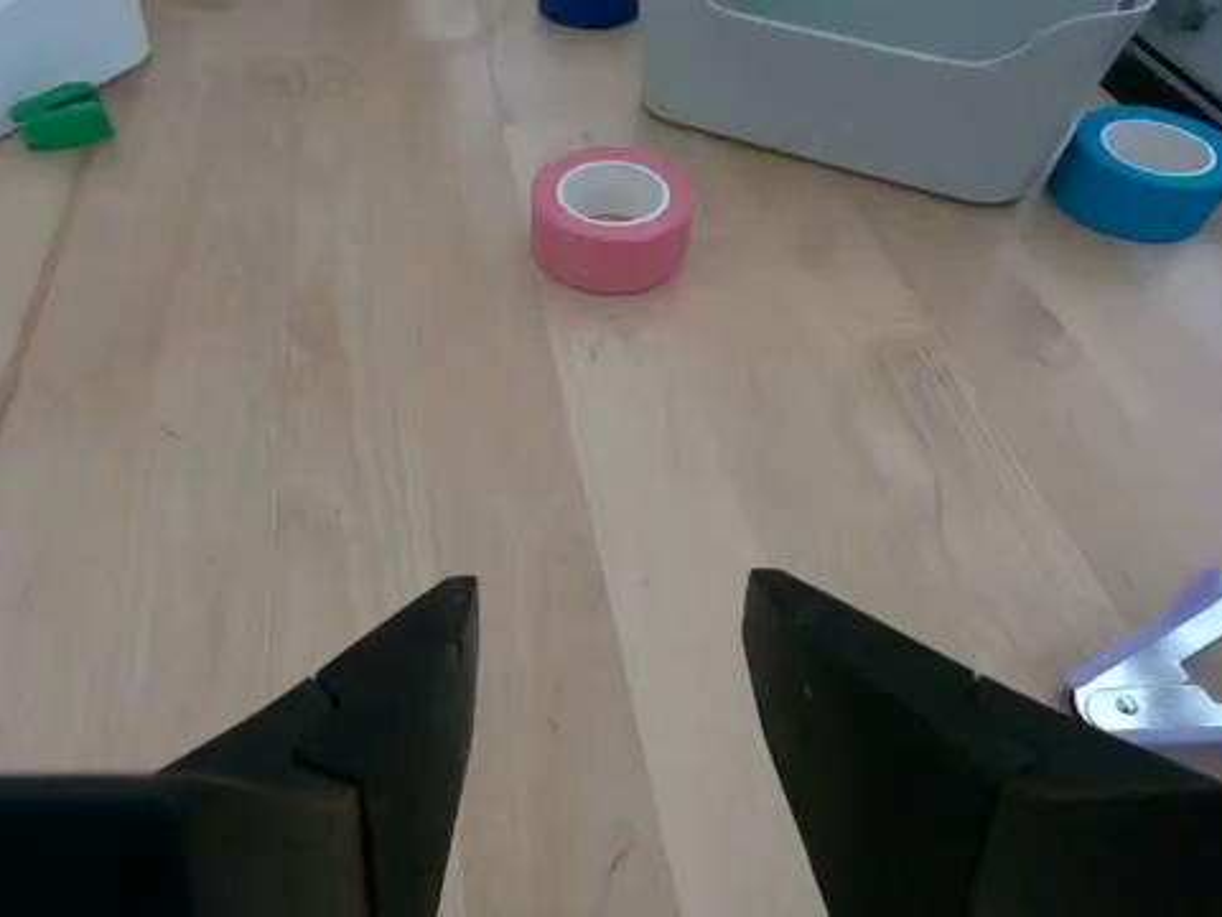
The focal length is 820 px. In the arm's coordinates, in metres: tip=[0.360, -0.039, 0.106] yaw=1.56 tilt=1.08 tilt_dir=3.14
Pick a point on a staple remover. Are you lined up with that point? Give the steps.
Staple remover: pixel (1151, 696)
Going straight down, the gripper lands at: (585, 851)
Gap right in the image: about 0.140 m
Gap up in the image: about 0.031 m
Image right, in the arm's axes = (cos(yaw), sin(yaw)) = (cos(1.56), sin(1.56)) = (0.011, 1.000)
Image up, in the arm's axes = (-sin(yaw), cos(yaw)) = (-1.000, 0.011)
Move = gap right * image right + gap up * image up = 0.140 * (0.011, 1.000) + 0.031 * (-1.000, 0.011) = (-0.029, 0.140) m
Target = tip + move = (0.360, -0.039) + (-0.029, 0.140) = (0.331, 0.101) m
Distance to move = sqrt((-0.029)^2 + 0.140^2) = 0.143 m
Lined up (within 0.02 m)? 0.143 >= 0.02, so no
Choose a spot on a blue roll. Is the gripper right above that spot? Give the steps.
Blue roll: pixel (1146, 174)
Going straight down, the gripper lands at: (585, 851)
Gap right in the image: about 0.229 m
Gap up in the image: about 0.237 m
Image right, in the arm's axes = (cos(yaw), sin(yaw)) = (cos(1.56), sin(1.56)) = (0.011, 1.000)
Image up, in the arm's axes = (-sin(yaw), cos(yaw)) = (-1.000, 0.011)
Move = gap right * image right + gap up * image up = 0.229 * (0.011, 1.000) + 0.237 * (-1.000, 0.011) = (-0.234, 0.232) m
Target = tip + move = (0.360, -0.039) + (-0.234, 0.232) = (0.126, 0.193) m
Distance to move = sqrt((-0.234)^2 + 0.232^2) = 0.330 m
Lined up (within 0.02 m)? 0.330 >= 0.02, so no
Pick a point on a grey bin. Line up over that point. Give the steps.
Grey bin: pixel (910, 75)
Going straight down, the gripper lands at: (585, 851)
Gap right in the image: about 0.134 m
Gap up in the image: about 0.262 m
Image right, in the arm's axes = (cos(yaw), sin(yaw)) = (cos(1.56), sin(1.56)) = (0.011, 1.000)
Image up, in the arm's axes = (-sin(yaw), cos(yaw)) = (-1.000, 0.011)
Move = gap right * image right + gap up * image up = 0.134 * (0.011, 1.000) + 0.262 * (-1.000, 0.011) = (-0.261, 0.137) m
Target = tip + move = (0.360, -0.039) + (-0.261, 0.137) = (0.099, 0.098) m
Distance to move = sqrt((-0.261)^2 + 0.137^2) = 0.295 m
Lined up before the move (within 0.02 m)? 0.295 >= 0.02, so no
